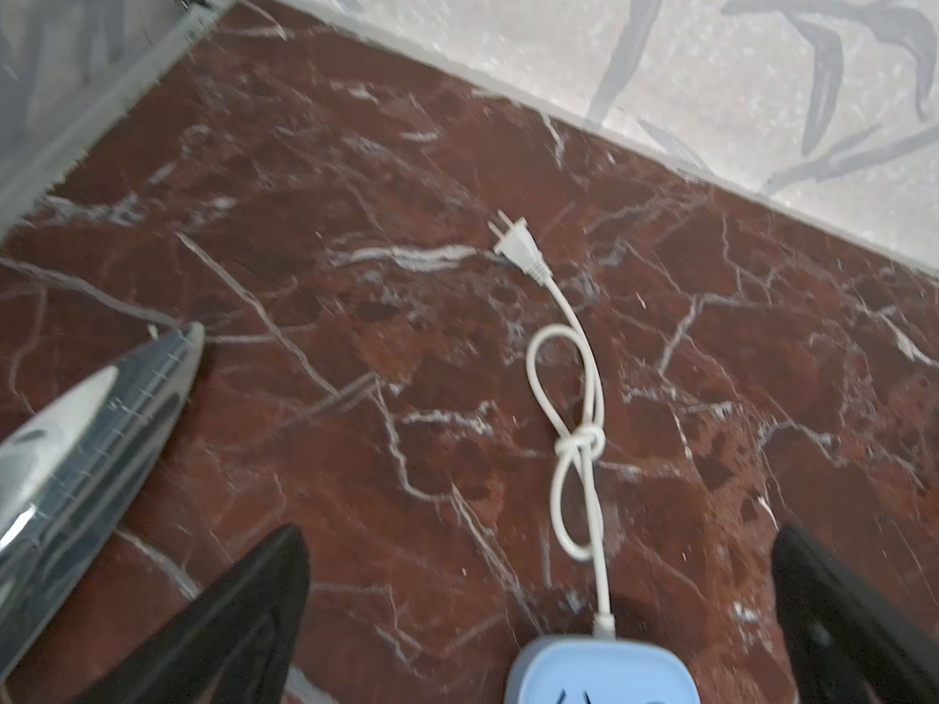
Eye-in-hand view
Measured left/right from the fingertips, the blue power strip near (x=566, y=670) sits 15 mm to the right.
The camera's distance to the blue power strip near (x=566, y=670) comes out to 227 mm.
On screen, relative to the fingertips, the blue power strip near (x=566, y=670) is lower.
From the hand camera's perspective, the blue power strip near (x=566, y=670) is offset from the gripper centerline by 170 mm down.
